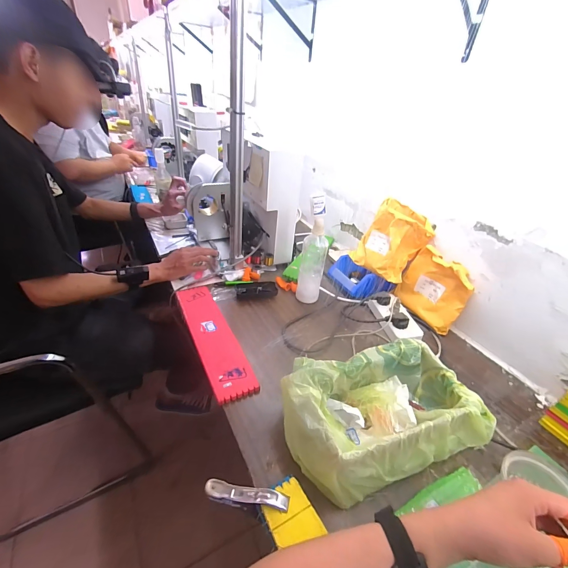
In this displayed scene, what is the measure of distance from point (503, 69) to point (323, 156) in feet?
1.892

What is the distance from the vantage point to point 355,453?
37.8 centimetres

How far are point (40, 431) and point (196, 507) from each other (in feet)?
2.084

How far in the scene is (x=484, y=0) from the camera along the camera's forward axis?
0.574 m

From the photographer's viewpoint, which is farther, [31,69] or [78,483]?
[78,483]

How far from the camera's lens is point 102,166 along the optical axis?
1335mm

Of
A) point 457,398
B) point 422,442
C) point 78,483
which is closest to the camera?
point 422,442

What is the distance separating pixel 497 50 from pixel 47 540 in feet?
5.382

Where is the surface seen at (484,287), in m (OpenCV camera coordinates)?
(0.445, 0.007, 0.658)

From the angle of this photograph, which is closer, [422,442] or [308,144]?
[422,442]

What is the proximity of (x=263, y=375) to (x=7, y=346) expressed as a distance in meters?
0.578

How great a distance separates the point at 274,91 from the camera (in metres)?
1.389

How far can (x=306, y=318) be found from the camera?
0.720 metres

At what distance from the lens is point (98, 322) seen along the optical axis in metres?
0.762

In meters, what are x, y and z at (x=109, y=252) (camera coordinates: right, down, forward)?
(-1.296, -0.232, 2.203)

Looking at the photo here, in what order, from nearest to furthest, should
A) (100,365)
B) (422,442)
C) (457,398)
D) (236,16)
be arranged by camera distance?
(422,442)
(457,398)
(236,16)
(100,365)

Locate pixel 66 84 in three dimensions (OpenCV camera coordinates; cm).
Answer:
(-48.2, -44.3, 65.9)

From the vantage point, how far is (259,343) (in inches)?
25.32

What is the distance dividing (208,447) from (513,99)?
50.64 inches

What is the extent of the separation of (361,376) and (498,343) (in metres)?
0.374

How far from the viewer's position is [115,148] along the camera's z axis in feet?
4.954

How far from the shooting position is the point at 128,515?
0.920 meters

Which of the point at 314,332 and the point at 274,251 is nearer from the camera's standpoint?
the point at 314,332
